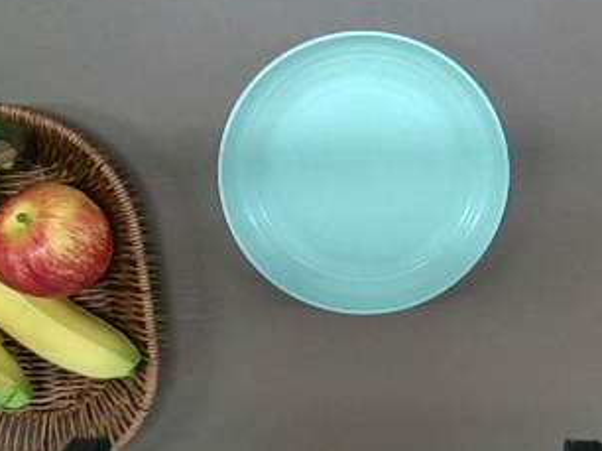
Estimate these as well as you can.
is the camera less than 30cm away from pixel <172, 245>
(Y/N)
N

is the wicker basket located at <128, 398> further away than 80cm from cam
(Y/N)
N

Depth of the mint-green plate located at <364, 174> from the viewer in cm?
53.6

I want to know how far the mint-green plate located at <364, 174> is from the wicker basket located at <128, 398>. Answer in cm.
23.9

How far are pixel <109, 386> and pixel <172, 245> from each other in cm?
11.7

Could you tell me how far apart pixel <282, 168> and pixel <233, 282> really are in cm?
9.5

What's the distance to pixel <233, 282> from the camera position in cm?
57.4

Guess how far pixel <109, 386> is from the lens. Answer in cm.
59.2

